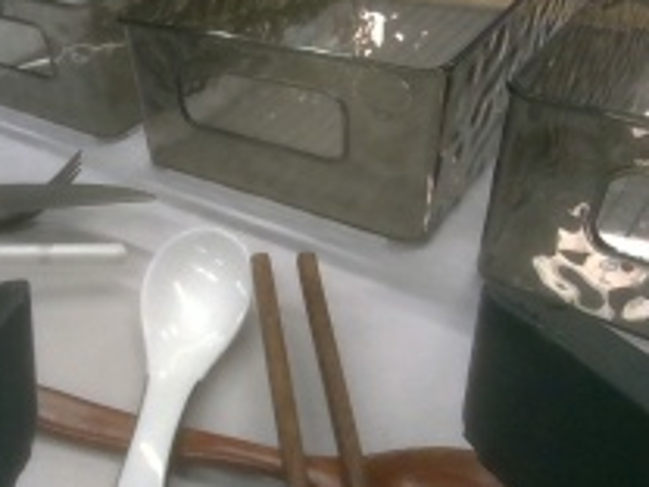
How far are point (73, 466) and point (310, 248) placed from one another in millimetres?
133

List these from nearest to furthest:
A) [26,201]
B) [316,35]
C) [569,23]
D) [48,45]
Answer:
1. [569,23]
2. [26,201]
3. [48,45]
4. [316,35]

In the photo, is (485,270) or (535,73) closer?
(535,73)

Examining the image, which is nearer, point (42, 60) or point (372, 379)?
point (372, 379)

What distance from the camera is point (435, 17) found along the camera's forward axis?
0.478 m

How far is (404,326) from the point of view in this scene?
25.3 cm

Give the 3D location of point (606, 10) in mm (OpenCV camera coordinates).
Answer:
(109, -92, 301)

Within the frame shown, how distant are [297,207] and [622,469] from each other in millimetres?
234

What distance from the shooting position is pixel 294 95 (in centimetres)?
29.7

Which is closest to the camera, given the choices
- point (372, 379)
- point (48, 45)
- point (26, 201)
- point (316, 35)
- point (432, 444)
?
point (432, 444)

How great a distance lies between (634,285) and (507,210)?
0.045 metres

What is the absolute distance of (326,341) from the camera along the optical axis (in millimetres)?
219

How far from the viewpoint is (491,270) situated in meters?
0.265

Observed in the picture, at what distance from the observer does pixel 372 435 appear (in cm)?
21.5

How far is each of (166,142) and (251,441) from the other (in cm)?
17.8

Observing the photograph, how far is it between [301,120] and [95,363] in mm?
136

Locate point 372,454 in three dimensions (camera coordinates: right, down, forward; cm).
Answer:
(1.3, 5.9, 19.4)

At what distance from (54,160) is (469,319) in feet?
0.756

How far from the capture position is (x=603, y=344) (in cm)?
9.1

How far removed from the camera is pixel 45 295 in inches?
10.47

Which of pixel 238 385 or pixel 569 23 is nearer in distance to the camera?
pixel 238 385

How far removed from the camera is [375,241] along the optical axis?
292 millimetres

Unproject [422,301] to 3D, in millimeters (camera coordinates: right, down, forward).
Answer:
(35, 22, 264)
